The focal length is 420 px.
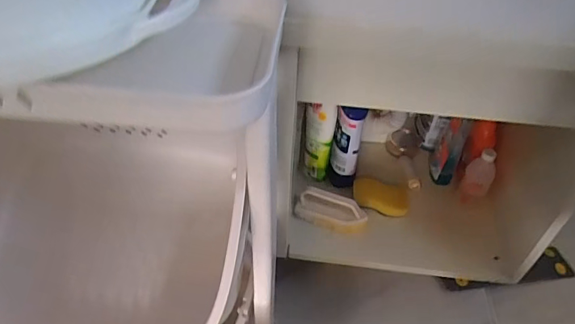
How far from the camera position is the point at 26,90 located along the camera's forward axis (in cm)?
26.8

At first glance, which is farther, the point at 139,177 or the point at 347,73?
the point at 139,177

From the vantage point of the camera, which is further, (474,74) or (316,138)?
(316,138)

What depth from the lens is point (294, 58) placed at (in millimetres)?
463

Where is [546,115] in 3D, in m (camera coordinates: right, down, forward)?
(0.322, -0.058, 0.521)

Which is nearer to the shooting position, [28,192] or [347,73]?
[347,73]

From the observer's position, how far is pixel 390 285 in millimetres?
999

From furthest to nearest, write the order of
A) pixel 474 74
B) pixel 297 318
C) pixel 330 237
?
pixel 297 318, pixel 330 237, pixel 474 74

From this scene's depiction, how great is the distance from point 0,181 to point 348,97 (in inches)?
18.91

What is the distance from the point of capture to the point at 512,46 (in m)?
0.45

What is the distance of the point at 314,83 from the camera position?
50.5cm

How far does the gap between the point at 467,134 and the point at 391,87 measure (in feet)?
1.39

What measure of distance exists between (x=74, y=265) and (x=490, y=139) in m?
0.77

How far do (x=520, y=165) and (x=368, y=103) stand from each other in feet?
1.46

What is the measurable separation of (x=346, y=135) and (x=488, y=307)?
1.905 ft

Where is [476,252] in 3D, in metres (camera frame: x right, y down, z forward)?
(0.355, 0.170, 0.778)

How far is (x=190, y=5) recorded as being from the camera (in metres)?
0.32

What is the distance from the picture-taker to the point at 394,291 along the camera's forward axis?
0.99 m

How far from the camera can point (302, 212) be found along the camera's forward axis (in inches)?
31.96

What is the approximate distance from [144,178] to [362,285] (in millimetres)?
627

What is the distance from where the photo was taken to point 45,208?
1.895ft

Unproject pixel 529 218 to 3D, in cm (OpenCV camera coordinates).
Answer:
(45.6, 10.7, 78.1)

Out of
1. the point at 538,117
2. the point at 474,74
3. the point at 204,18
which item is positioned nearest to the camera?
the point at 204,18
